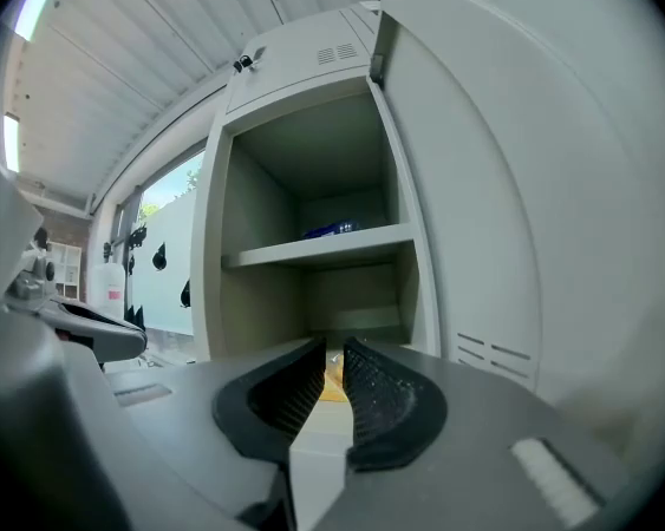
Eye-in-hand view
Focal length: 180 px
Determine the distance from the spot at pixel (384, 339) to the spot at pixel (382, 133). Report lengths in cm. 46.7 centimeters
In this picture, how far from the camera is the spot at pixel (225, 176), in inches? 9.0 inches
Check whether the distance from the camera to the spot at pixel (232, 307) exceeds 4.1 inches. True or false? true
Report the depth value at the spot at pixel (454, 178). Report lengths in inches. 4.0 inches
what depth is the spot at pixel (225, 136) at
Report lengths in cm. 22.5 centimeters
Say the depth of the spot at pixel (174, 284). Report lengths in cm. 120.2 centimeters
